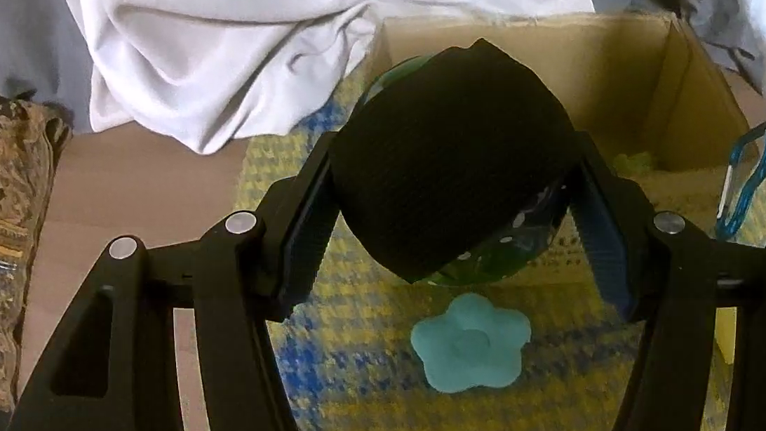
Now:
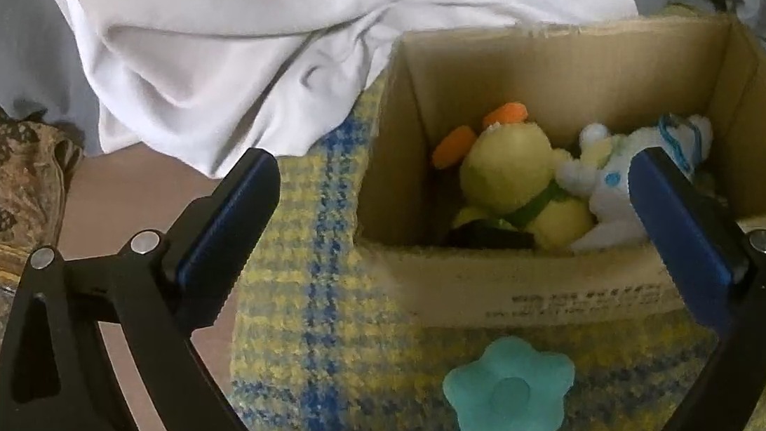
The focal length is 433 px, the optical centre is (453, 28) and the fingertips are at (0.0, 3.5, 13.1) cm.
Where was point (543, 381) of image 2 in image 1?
[501, 334]
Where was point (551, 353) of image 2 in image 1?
[509, 310]
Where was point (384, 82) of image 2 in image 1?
[362, 70]
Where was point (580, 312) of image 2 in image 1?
[535, 273]
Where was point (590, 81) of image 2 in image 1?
[545, 68]
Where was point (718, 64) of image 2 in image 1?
[660, 58]
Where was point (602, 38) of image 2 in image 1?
[554, 30]
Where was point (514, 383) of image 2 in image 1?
[476, 335]
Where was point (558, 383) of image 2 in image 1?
[515, 337]
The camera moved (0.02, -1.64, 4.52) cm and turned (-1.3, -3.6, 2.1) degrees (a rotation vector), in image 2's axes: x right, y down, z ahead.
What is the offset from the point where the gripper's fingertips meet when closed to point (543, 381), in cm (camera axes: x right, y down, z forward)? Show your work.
Match in image 1: (501, 334)
Lens distortion: too large to triangulate
Estimated depth: about 19.2 cm
Right of the camera: about 5.4 cm
Down from the camera: about 21.3 cm
From the fingertips = (right, down, depth) - fingertips = (5.4, 21.3, 19.2) - (0.0, 3.5, 13.1) = (5.4, 17.8, 6.1) cm
Is that point where the fingertips would close? no
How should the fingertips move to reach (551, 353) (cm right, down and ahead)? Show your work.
Match in image 1: (509, 310)
Lens distortion: too large to triangulate
Estimated depth: about 21.1 cm
Right of the camera: about 6.2 cm
Down from the camera: about 20.5 cm
From the fingertips = (right, down, depth) - fingertips = (6.2, 20.5, 21.1) - (0.0, 3.5, 13.1) = (6.2, 17.0, 8.0) cm
Is that point where the fingertips would close? no
